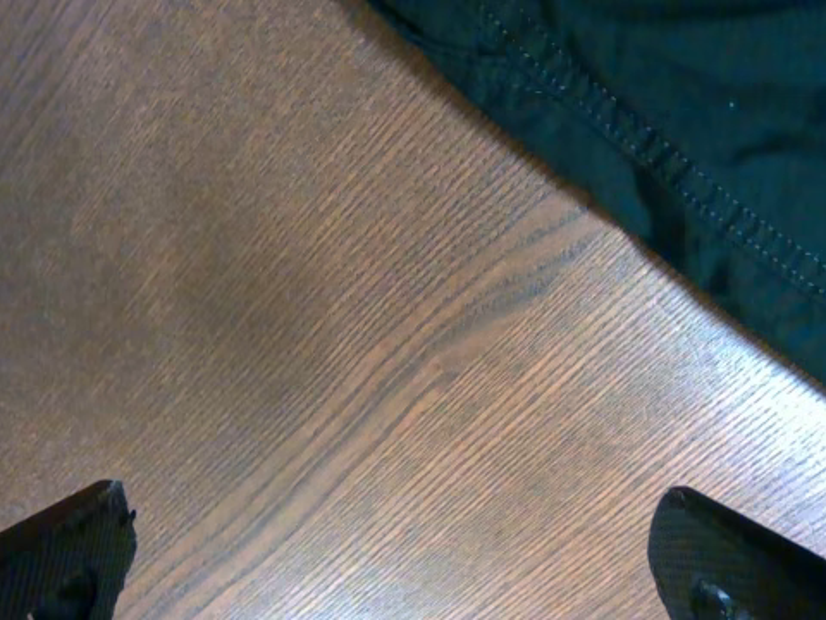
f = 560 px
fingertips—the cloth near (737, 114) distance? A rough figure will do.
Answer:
16 cm
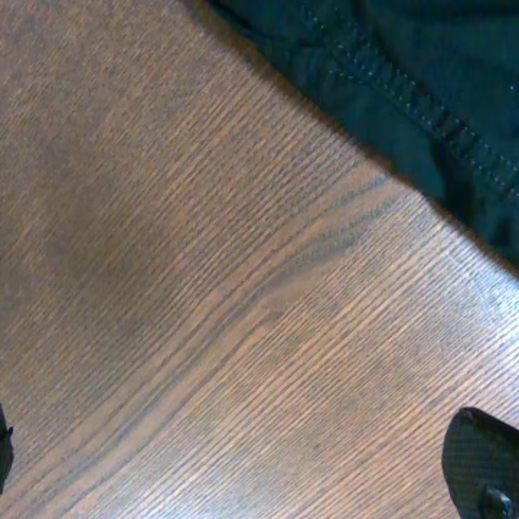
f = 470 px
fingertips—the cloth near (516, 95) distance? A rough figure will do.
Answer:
16 cm
